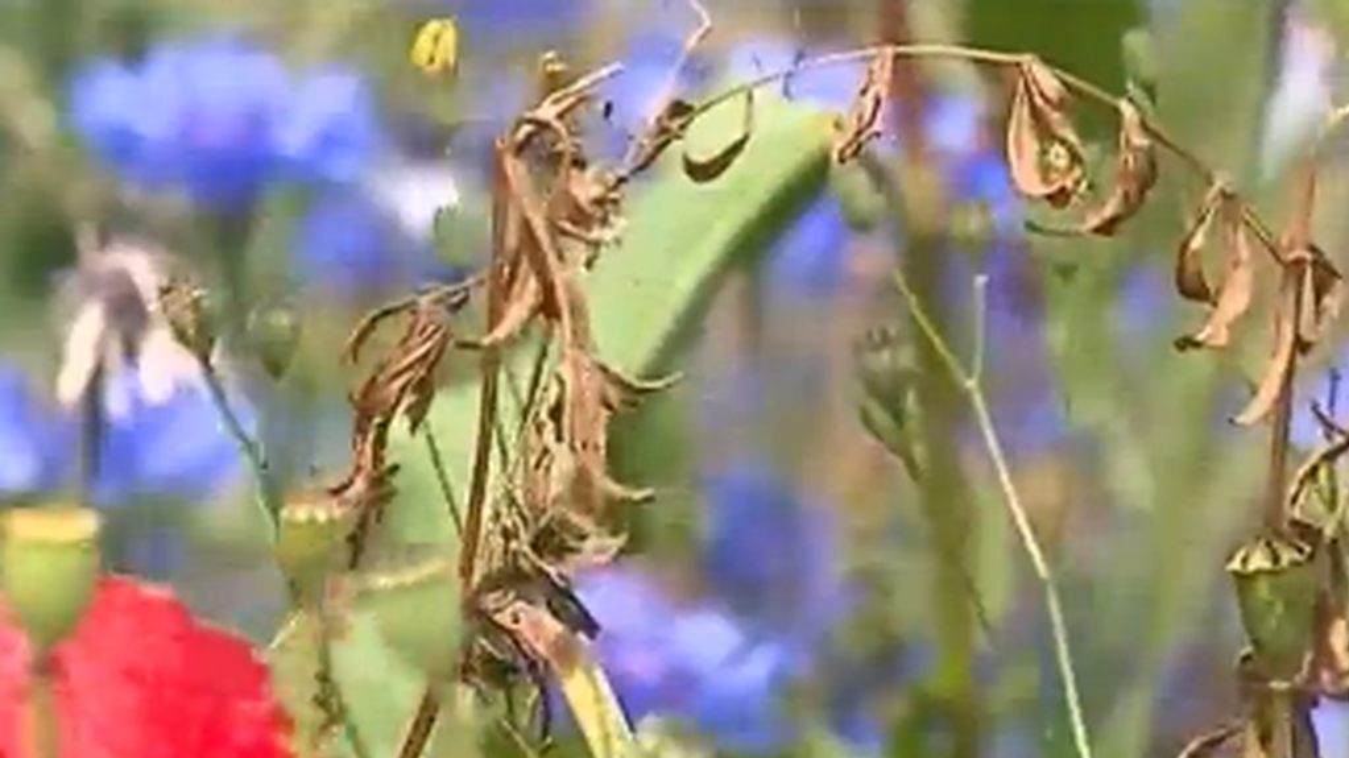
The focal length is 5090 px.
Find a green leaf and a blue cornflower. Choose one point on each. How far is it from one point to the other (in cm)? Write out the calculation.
Green leaf: at (625, 338), depth ≈ 69.3 cm
Blue cornflower: at (224, 121), depth ≈ 74.4 cm
Difference in the image plane ≈ 6.9 cm
Depth difference = 74.4 - 69.3 = 5.1 cm
Distance = √(difference in the image plane² + depth difference²) = √(6.9² + 5.1²) = 8.6 cm
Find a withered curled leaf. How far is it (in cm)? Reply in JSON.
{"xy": [1233, 278], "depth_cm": 52.2}
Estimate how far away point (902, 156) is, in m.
0.656
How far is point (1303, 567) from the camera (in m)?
0.504
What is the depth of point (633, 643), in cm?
65.1
